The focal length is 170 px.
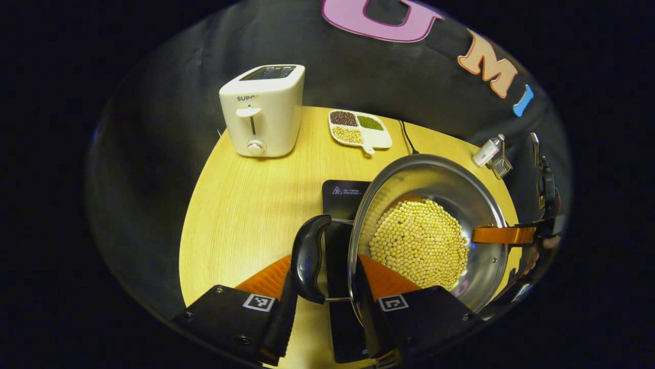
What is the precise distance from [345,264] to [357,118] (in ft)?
1.294

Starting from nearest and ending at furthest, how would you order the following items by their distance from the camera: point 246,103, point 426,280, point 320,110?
point 426,280 < point 246,103 < point 320,110

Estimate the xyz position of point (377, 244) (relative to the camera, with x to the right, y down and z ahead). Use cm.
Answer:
(5.7, 7.3, 17.4)

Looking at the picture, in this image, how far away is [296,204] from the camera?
252 mm

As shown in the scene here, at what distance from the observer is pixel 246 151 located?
0.888 feet

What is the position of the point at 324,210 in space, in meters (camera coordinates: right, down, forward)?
(-0.004, 0.033, 0.207)

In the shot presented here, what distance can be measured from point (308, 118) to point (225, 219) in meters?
0.329

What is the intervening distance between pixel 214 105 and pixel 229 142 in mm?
216

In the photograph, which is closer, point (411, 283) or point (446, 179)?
point (411, 283)

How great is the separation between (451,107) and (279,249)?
0.664 m

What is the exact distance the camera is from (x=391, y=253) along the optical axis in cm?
16.8

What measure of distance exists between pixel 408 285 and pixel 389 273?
0.021 meters

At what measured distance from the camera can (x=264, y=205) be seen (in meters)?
0.241

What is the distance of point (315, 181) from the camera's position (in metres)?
0.283

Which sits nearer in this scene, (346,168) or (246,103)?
(246,103)

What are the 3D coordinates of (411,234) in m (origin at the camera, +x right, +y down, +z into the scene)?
(0.106, 0.067, 0.182)

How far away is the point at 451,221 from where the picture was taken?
0.659ft

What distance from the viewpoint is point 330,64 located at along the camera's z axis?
303mm

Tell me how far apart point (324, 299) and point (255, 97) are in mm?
269

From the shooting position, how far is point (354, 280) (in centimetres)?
10.2

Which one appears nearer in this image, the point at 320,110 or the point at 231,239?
the point at 231,239

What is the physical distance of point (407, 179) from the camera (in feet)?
0.603

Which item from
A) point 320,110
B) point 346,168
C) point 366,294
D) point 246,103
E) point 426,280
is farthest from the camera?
point 320,110
